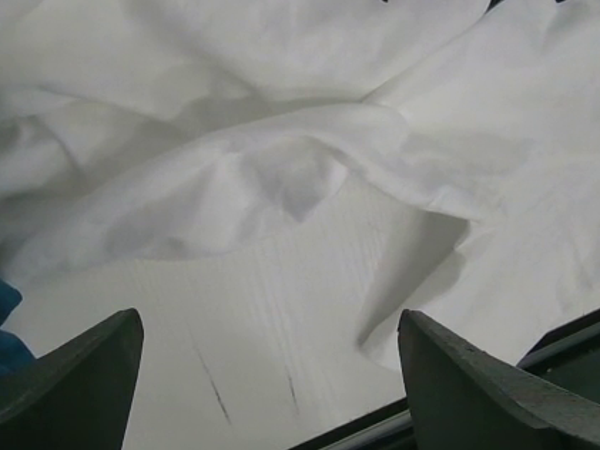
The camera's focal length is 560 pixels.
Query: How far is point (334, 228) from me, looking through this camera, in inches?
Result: The depth is 11.0 inches.
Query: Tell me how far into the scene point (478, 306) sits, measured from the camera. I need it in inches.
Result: 13.4 inches, roughly.
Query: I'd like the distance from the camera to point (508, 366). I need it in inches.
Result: It's roughly 4.1 inches from the lens.
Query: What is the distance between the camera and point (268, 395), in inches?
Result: Close to 12.5 inches.
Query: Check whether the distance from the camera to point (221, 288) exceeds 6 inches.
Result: Yes.
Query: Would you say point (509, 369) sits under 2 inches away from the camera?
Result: No.
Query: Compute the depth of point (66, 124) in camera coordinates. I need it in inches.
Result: I'd estimate 8.1 inches.
